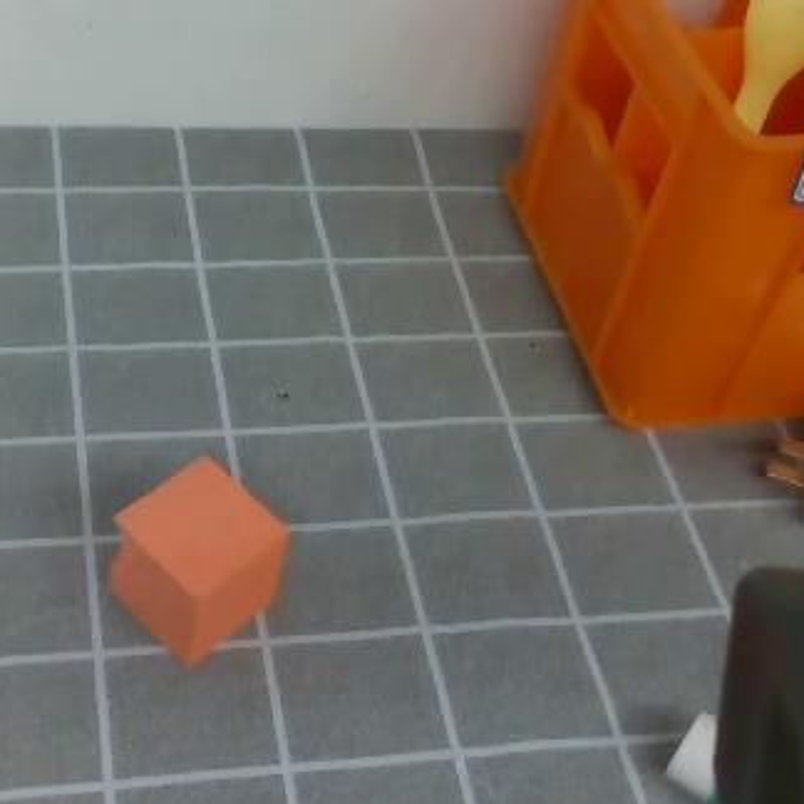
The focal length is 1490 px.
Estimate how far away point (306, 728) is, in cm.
44.1
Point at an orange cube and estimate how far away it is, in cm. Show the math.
Location: (197, 569)
Edge pixels: (135, 615), (255, 500)
Apparent size = sqrt((255 - 135)**2 + (615 - 500)**2) = 166 px
Actual size ~ 5.1 cm
Distance from the camera = focal length * actual size / apparent size = 1490 * 5.1 / 166 = 45.8 cm
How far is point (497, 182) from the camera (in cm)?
63.2
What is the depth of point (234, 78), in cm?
61.5
